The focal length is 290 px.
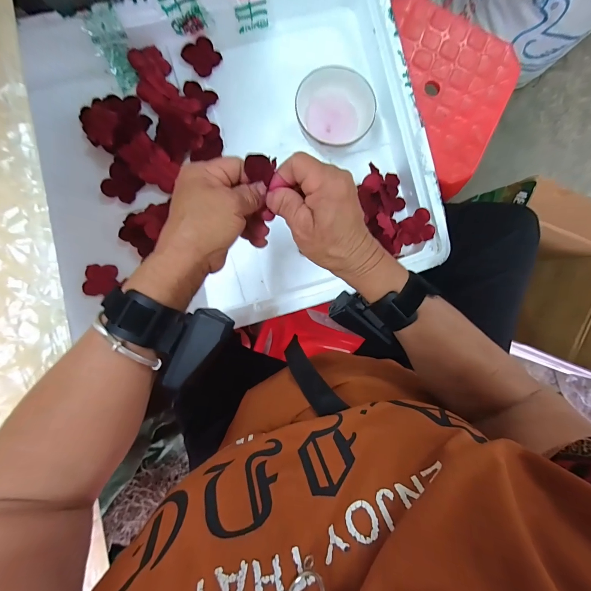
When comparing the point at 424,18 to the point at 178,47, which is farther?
the point at 424,18

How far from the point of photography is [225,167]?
9.90 inches

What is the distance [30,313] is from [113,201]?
248 millimetres

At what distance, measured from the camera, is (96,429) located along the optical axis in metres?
0.210

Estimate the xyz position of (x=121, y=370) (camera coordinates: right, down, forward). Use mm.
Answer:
(-131, 57, 221)

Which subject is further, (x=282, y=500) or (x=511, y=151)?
(x=511, y=151)

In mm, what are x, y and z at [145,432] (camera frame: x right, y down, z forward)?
(-354, 322, 694)

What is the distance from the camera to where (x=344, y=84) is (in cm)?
41.9

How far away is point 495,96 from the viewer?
517mm

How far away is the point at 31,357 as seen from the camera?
9.87 inches

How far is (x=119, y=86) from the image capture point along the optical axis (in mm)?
439

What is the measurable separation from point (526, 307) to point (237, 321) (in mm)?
785

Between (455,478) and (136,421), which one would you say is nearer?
(455,478)

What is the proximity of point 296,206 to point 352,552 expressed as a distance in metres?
0.222

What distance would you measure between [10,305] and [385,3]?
0.577 m

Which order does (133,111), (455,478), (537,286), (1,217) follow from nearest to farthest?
(455,478) → (1,217) → (133,111) → (537,286)

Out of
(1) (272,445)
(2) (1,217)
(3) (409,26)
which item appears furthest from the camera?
(3) (409,26)

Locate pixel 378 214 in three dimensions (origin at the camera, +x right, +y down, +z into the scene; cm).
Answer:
(12.4, -12.1, 43.7)

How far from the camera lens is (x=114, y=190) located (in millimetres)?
432

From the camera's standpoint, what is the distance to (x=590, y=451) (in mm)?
157

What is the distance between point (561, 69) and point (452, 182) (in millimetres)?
941

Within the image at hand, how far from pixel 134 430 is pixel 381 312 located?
231 millimetres

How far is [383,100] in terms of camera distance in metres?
0.462
